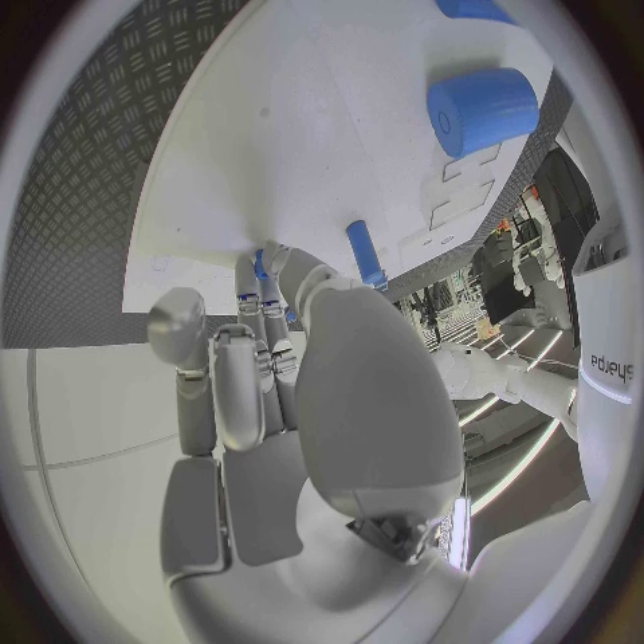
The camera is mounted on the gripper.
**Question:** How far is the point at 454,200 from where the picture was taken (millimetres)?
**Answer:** 120 mm

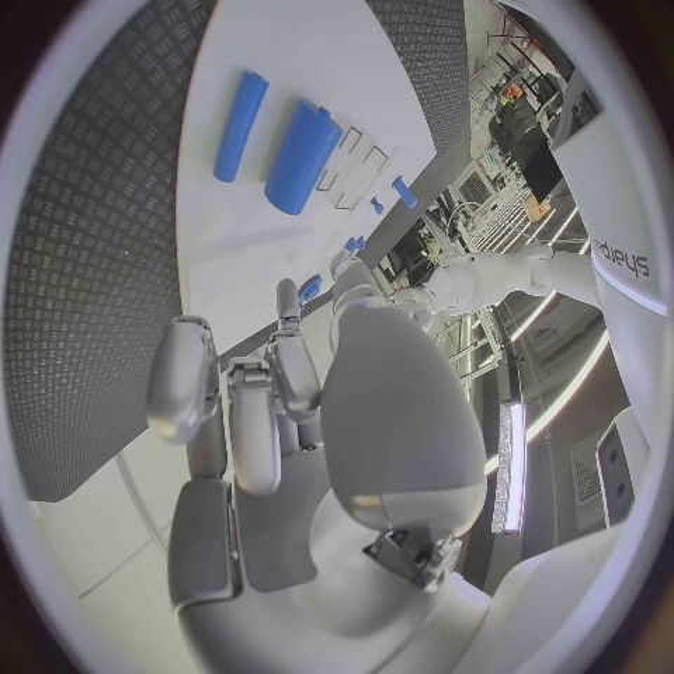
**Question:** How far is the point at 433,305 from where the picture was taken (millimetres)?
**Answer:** 416 mm

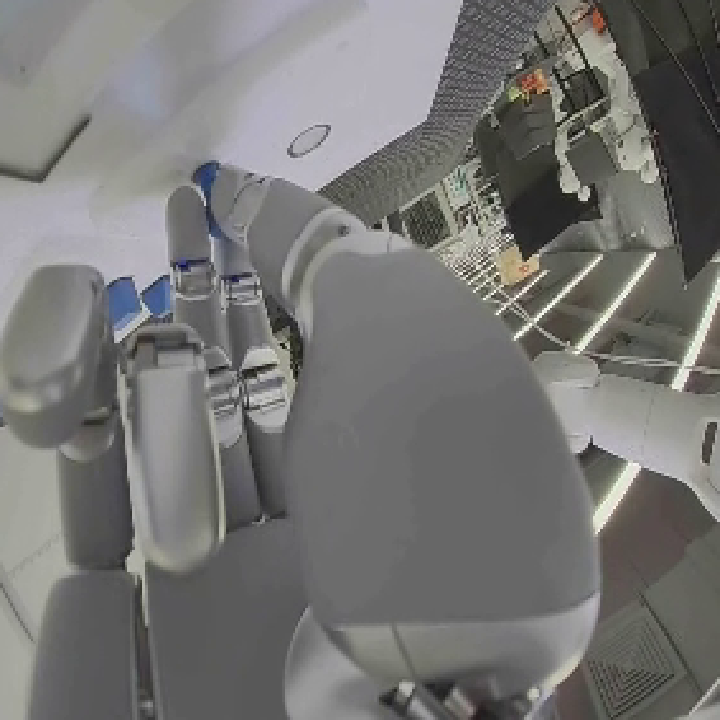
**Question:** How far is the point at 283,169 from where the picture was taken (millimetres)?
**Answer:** 154 mm

